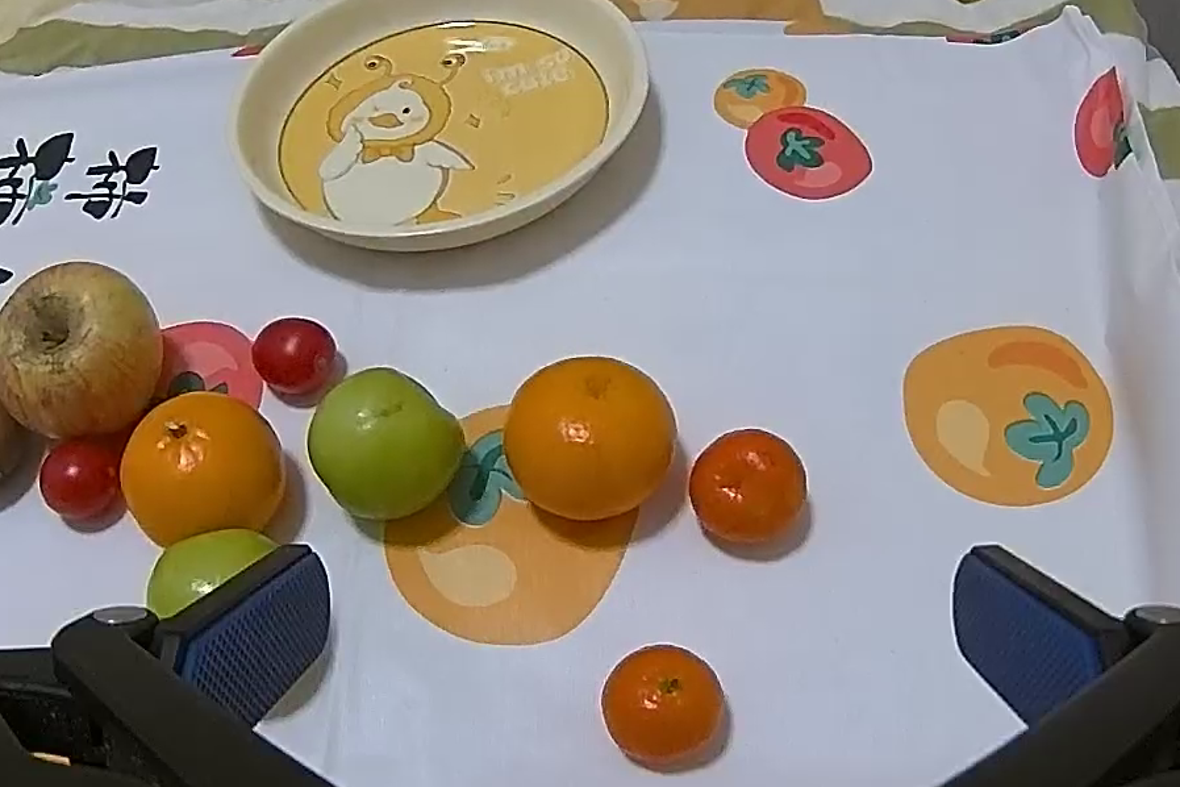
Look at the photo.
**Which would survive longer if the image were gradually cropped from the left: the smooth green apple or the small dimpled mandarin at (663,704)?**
The small dimpled mandarin.

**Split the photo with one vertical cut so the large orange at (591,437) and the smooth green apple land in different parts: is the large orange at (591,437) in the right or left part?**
Right.

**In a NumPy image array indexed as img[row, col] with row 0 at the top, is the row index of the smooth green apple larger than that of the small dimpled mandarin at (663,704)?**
No.

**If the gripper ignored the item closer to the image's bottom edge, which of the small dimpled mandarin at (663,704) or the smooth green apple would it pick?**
The smooth green apple.

